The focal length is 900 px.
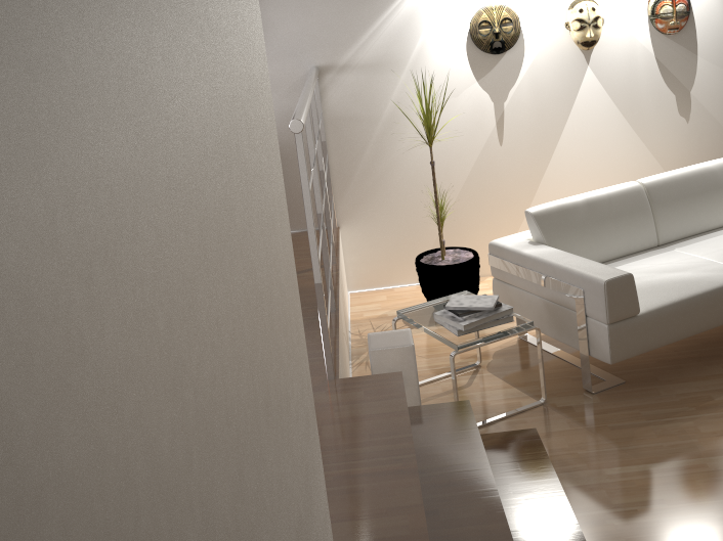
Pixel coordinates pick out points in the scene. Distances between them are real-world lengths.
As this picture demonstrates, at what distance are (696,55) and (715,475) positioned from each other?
2.99 m

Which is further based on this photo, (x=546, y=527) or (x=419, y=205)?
(x=419, y=205)

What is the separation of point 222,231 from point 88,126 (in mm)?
552

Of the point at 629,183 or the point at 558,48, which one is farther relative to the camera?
the point at 558,48

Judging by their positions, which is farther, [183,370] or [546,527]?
[546,527]

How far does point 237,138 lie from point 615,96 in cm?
464

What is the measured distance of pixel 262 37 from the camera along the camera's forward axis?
2.02 meters

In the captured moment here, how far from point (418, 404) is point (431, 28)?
2588 millimetres

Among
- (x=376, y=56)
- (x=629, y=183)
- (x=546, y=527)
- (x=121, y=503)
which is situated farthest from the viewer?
(x=376, y=56)

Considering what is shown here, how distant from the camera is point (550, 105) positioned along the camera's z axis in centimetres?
561

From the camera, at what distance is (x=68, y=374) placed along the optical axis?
56 centimetres

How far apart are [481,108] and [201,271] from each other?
4795 millimetres

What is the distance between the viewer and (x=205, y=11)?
122 centimetres

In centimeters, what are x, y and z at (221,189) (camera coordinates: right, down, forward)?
(-19, -11, 121)

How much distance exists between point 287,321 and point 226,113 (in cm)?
66

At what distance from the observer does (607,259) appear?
4.73 metres

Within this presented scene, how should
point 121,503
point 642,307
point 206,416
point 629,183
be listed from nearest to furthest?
point 121,503 < point 206,416 < point 642,307 < point 629,183

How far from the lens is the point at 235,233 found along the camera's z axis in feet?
4.24

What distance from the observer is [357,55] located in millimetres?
5480

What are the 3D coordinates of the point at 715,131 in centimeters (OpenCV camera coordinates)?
(224, -88, 568)

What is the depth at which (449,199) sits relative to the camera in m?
5.78

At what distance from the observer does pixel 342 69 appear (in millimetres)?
5505

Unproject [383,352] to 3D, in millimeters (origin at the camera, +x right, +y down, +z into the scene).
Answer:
(89, 330, 3799)
